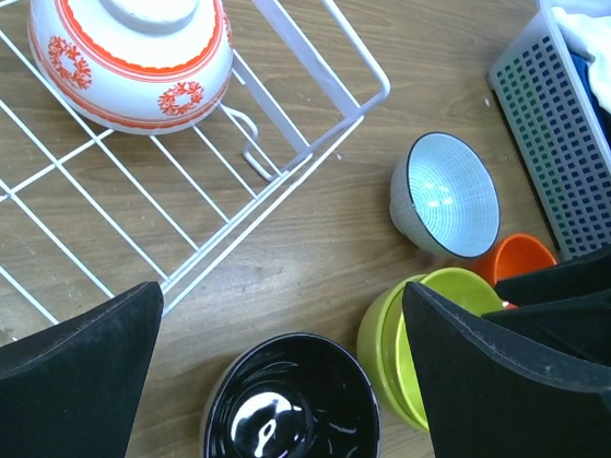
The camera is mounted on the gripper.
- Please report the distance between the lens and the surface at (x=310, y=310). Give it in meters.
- Approximately 0.329 m.
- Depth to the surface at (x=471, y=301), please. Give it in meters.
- Approximately 0.326 m.
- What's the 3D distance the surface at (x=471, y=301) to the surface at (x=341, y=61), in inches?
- Approximately 10.0 in.
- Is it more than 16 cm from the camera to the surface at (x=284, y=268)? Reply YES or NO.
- YES.
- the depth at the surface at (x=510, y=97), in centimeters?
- Approximately 52.4 cm.
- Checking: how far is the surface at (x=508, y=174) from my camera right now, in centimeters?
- Approximately 52.2 cm.
